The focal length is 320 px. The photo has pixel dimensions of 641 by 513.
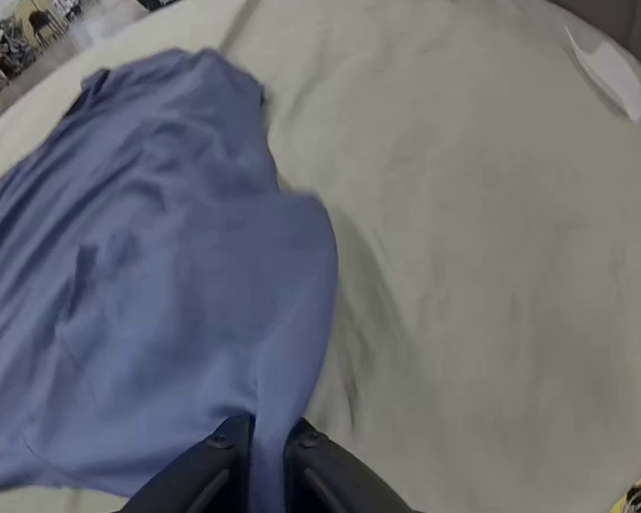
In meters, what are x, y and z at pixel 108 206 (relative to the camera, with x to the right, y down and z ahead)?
(-0.164, -0.043, 0.215)

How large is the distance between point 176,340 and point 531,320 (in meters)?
0.188

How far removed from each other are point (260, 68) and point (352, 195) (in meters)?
0.214

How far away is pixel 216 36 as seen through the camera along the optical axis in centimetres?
39.9

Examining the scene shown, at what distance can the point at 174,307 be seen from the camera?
154 mm

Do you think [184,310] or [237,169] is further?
[237,169]

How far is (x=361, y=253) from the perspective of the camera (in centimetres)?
18.4

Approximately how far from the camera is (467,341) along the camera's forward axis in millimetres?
151

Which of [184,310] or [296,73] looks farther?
[296,73]

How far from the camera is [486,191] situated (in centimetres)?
19.6

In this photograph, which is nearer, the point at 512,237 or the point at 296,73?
the point at 512,237

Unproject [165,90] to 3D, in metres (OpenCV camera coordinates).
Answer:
(-0.162, -0.190, 0.304)

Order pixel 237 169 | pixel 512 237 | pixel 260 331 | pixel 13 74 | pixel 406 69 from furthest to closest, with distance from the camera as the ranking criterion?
pixel 13 74, pixel 406 69, pixel 237 169, pixel 512 237, pixel 260 331

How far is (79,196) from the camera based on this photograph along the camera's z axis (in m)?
0.223

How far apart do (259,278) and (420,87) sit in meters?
0.226

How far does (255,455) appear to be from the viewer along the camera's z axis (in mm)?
84

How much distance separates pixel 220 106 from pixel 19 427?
0.310m

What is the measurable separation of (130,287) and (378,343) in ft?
0.479

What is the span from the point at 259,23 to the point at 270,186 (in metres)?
0.356

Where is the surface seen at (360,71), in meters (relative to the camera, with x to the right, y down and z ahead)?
(0.044, -0.178, 0.284)

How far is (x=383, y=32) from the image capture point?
0.328 metres

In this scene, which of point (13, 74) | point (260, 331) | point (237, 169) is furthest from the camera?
point (13, 74)

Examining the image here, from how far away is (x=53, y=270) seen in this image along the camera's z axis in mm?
198
